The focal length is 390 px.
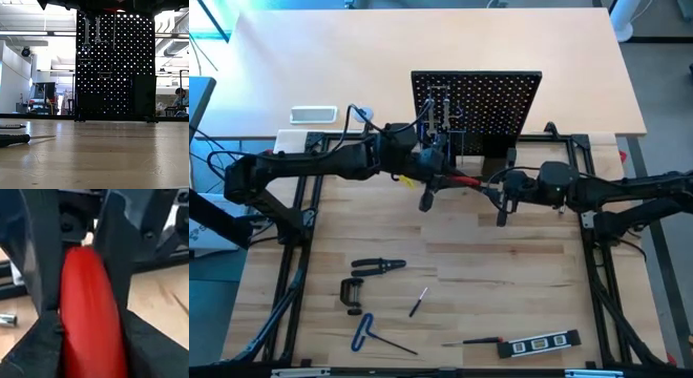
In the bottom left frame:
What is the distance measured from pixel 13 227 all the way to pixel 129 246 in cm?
5.5

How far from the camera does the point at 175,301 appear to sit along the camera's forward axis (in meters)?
0.560

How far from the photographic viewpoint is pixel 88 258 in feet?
0.354

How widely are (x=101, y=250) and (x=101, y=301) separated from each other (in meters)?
0.039

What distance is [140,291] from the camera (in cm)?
57.8

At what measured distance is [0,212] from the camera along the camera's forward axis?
0.161m

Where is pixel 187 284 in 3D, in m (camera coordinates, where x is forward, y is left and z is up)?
(0.586, -0.133, -0.001)

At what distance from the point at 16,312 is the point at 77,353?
0.485m

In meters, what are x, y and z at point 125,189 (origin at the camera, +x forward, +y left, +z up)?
(0.147, -0.011, 0.035)

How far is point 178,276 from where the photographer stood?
60.1 cm

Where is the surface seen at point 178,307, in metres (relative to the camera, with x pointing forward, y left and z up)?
(0.551, -0.114, -0.032)

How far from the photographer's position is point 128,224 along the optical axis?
0.136 m

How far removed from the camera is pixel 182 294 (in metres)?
0.570

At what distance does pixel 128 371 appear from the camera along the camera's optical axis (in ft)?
0.283

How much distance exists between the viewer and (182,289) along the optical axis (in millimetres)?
579
